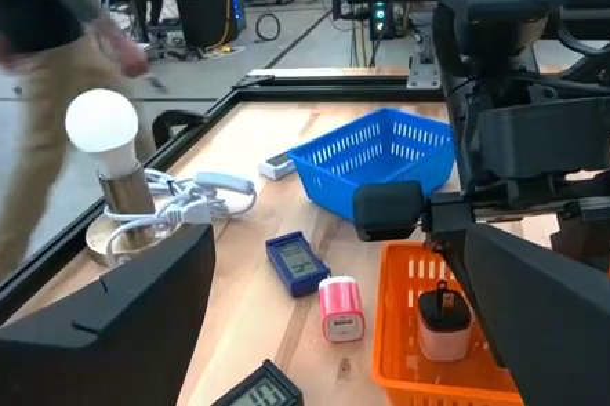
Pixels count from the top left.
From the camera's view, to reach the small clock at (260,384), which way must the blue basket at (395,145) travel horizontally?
left
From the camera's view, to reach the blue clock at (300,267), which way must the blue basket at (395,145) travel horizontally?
left
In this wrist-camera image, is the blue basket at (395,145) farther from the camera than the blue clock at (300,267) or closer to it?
farther
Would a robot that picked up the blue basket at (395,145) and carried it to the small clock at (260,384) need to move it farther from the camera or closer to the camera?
closer
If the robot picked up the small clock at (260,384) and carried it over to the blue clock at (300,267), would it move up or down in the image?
up
